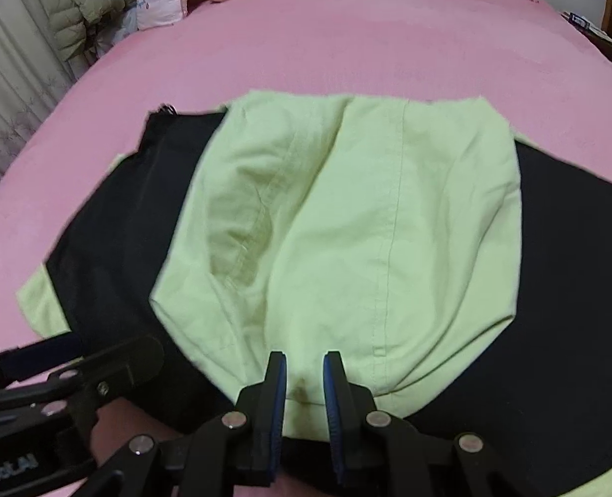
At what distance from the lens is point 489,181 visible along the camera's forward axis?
173 millimetres

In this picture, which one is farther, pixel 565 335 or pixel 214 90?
pixel 214 90

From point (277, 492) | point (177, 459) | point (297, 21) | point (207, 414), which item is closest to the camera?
point (177, 459)

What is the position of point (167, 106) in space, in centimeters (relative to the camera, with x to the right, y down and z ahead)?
(-16.6, -17.6, 31.6)

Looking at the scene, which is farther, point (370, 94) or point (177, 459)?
point (370, 94)

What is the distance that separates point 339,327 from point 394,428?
0.287 ft

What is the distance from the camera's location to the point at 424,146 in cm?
20.5

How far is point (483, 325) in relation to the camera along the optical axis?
14.7 centimetres

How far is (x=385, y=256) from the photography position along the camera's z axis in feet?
0.57

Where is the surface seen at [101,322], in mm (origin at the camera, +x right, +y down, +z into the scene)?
(-152, 51, 186)

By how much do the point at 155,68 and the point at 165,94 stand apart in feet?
0.66

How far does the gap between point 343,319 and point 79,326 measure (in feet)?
0.65

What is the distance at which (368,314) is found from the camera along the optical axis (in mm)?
158

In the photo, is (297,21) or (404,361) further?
(297,21)

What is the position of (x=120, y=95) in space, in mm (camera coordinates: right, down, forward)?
(-389, -338, 506)

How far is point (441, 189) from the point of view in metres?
0.18

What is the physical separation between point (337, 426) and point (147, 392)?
0.14m

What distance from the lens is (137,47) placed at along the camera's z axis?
28.85 inches

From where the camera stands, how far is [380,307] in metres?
0.16

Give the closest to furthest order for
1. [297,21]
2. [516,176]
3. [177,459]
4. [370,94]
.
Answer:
1. [177,459]
2. [516,176]
3. [370,94]
4. [297,21]

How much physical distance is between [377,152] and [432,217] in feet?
0.23

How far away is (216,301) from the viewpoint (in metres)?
0.16
